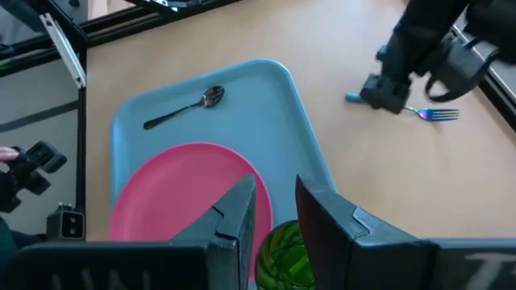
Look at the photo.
right shift needed to reach the fork near [432, 115]?
Answer: yes
right shift needed to reach the spoon near [212, 96]?
Answer: no
The distance from the gripper fingertips to the tray near [256, 123] is what? Reply in plain English.
Answer: 370 mm.
What's the along-axis gap between the gripper tips and the fork near [432, 115]? Reply in plain English.
Answer: About 337 mm along the axis.
